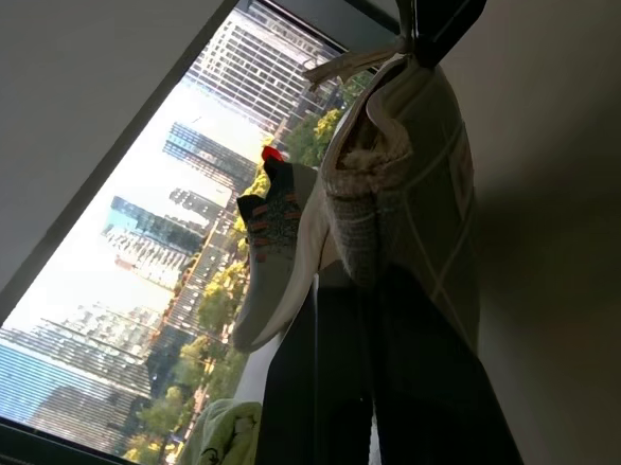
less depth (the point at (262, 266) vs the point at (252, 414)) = The point at (252, 414)
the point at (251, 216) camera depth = 475 millimeters
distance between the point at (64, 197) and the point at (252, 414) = 426 millimeters
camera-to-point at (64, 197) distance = 585 millimeters
